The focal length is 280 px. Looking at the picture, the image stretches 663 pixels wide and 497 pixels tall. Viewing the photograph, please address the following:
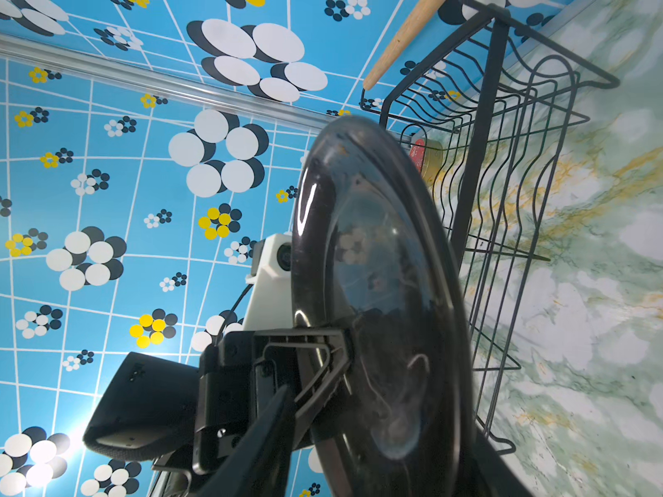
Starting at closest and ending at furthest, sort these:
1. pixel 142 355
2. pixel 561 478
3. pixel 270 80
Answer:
pixel 142 355, pixel 561 478, pixel 270 80

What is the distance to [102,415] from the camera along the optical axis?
7.68 inches

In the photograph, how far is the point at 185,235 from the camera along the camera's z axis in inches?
28.52

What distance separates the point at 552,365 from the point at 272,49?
63.3 cm

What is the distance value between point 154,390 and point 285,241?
0.131 meters

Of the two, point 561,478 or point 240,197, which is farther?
point 240,197

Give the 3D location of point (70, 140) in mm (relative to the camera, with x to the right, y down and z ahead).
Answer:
(-573, -226, 681)

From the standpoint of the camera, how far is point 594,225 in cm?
25.0

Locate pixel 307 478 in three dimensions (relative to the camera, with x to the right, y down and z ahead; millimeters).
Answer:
(-61, 595, 791)

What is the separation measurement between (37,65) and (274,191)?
53.9 cm

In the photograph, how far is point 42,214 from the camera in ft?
2.232

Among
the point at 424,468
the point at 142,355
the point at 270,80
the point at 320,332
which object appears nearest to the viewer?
the point at 424,468

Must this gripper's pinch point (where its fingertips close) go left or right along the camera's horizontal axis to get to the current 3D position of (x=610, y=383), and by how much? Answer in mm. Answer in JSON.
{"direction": "right", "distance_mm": 240}

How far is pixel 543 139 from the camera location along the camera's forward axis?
31.5 cm

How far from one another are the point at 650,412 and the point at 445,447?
278 mm

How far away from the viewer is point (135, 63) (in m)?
0.656

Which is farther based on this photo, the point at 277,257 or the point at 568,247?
the point at 568,247

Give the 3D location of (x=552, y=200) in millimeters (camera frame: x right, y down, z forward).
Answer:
(259, -53, 298)

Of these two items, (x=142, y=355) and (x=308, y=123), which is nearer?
(x=142, y=355)

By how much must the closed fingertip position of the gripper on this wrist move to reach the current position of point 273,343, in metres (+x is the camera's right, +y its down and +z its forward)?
(-0.045, 0.009, 0.091)

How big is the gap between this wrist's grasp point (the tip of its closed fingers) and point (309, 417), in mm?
71

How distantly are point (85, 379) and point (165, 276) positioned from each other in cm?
26.9

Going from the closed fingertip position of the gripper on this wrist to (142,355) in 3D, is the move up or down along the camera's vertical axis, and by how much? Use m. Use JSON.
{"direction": "down", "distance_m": 0.025}

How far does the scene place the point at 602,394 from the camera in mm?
231

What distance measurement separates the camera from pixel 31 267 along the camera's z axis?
2.239 ft

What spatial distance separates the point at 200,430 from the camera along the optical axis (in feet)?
0.573

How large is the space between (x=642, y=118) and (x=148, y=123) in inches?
34.33
